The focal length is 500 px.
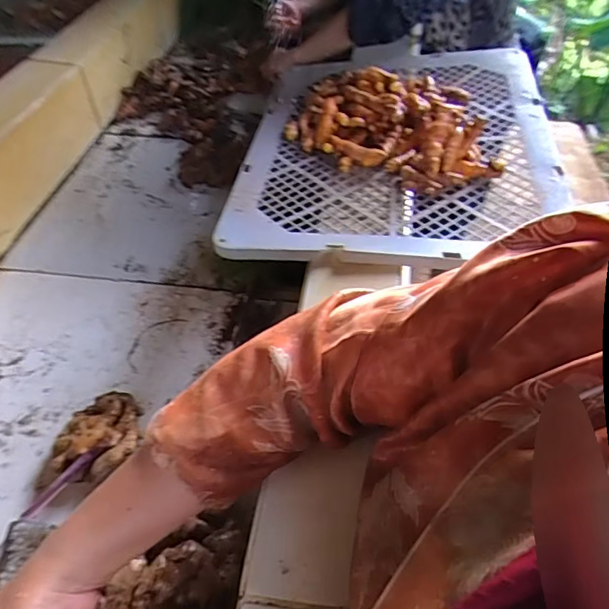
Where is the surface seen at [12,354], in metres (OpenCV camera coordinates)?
(-0.383, 0.066, 0.653)

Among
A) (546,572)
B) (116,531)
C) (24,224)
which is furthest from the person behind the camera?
(24,224)

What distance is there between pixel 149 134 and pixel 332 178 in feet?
1.838

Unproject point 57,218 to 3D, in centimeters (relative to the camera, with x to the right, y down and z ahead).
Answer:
(-41.5, -14.5, 83.8)

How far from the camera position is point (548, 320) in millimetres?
231

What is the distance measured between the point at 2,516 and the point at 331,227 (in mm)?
462

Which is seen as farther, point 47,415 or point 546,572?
point 47,415

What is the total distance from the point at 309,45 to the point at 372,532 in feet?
3.221

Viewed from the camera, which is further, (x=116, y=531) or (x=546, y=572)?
(x=116, y=531)

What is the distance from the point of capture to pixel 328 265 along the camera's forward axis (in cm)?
53.7

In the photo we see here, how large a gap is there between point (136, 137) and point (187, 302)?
1.613 ft

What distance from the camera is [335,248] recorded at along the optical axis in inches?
20.98

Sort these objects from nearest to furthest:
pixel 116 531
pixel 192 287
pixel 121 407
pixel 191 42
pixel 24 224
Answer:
pixel 116 531, pixel 121 407, pixel 192 287, pixel 24 224, pixel 191 42

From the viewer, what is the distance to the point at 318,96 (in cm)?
75.2

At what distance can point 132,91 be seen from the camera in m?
1.072

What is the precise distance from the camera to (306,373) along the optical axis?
1.103ft

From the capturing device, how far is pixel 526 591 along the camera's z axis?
176mm

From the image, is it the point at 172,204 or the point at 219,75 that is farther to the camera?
the point at 219,75

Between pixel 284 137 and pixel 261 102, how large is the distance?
0.423 meters

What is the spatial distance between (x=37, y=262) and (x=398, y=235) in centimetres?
55.2

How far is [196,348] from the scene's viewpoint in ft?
2.143

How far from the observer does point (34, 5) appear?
137.5cm

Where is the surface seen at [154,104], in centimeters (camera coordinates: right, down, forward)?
(-32.2, -42.8, 106.4)
